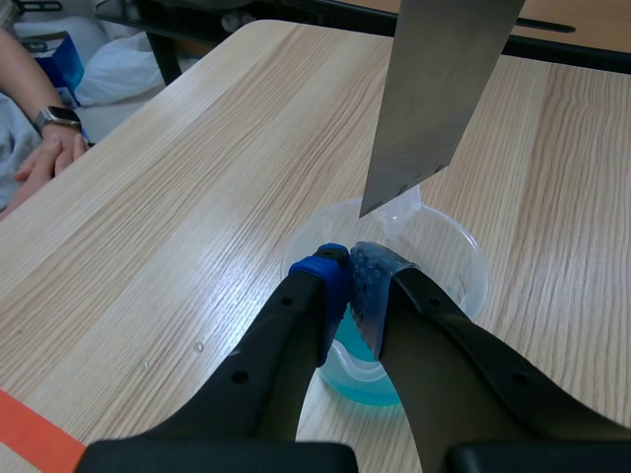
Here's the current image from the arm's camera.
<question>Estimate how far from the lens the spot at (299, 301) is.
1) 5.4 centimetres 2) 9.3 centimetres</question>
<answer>2</answer>
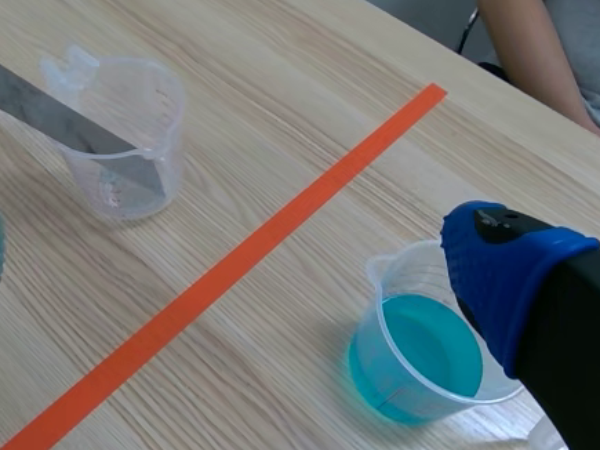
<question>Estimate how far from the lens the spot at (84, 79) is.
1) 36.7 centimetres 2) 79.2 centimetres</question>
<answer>1</answer>
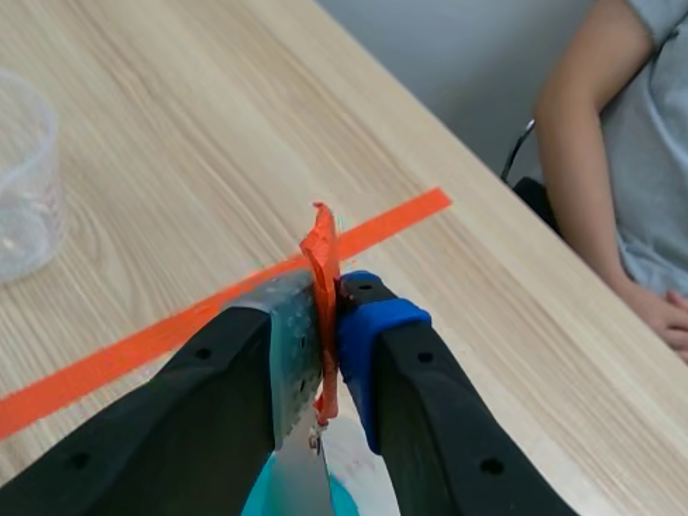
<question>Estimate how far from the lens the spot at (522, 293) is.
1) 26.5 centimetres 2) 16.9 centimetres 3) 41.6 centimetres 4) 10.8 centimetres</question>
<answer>3</answer>
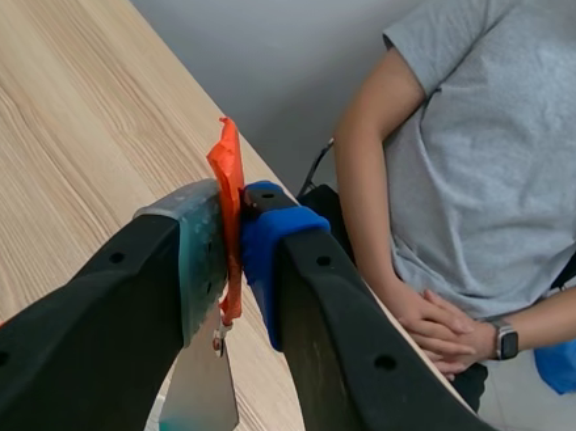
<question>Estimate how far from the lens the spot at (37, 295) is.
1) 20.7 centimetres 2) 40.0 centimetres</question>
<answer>2</answer>
